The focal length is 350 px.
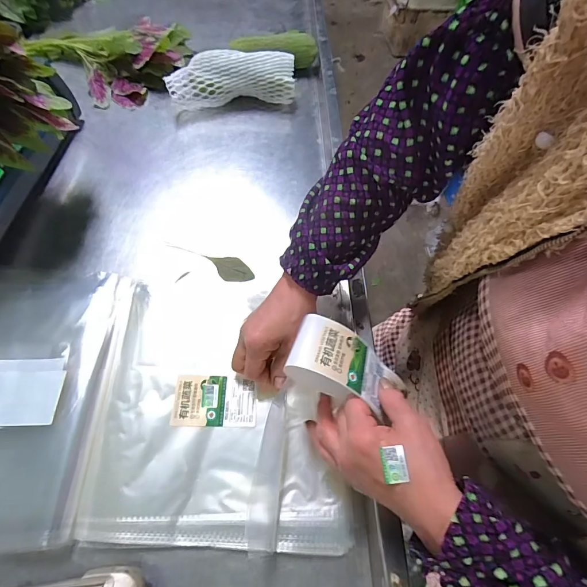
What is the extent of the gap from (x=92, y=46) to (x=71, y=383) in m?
0.63

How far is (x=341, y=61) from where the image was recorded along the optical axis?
2067 mm

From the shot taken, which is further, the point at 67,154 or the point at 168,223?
the point at 67,154

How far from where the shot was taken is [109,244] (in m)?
0.48

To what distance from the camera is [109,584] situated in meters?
0.29

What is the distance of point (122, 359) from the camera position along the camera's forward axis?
39.5 centimetres

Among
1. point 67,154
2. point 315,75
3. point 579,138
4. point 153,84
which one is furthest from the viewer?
point 315,75

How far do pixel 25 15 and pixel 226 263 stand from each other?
73.3 cm

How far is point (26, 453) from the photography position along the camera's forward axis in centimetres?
34.7

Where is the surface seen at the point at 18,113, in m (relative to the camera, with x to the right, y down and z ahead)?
(-0.318, -0.208, 0.407)

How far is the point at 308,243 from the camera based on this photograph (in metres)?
0.34

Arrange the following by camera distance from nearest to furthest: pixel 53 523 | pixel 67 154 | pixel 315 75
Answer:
pixel 53 523 → pixel 67 154 → pixel 315 75

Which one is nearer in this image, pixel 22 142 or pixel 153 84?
pixel 22 142

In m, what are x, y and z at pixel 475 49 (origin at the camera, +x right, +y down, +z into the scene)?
(0.125, -0.168, 0.243)

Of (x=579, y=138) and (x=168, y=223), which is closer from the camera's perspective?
(x=579, y=138)

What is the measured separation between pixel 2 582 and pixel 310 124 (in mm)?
716

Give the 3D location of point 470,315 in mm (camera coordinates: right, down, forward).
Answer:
(185, 23, 368)

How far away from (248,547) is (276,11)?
1.04 m

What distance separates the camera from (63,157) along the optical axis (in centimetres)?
56.8

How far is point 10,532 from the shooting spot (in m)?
0.32

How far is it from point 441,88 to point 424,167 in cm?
7.6

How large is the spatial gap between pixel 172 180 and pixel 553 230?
51.0 cm

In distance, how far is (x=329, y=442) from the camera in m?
0.32
